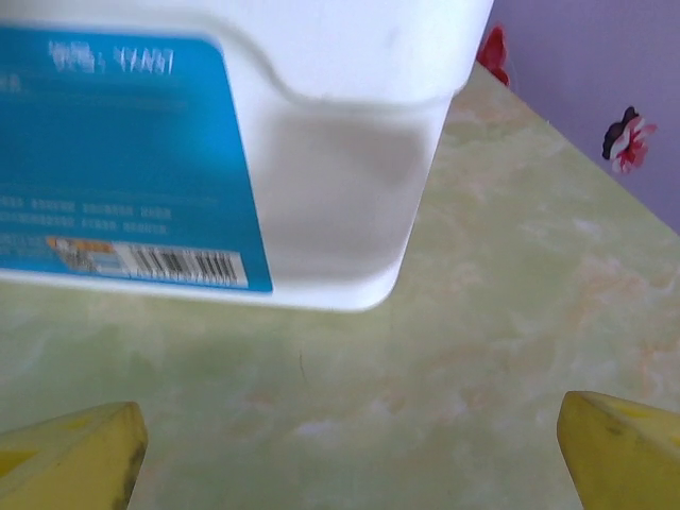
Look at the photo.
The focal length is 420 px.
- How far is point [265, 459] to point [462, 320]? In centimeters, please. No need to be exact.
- roughly 10 cm
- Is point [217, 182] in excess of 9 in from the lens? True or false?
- false
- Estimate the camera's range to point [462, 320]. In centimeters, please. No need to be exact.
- roughly 18 cm
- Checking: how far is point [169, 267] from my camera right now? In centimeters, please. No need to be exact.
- roughly 16 cm
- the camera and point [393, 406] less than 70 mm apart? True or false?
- false
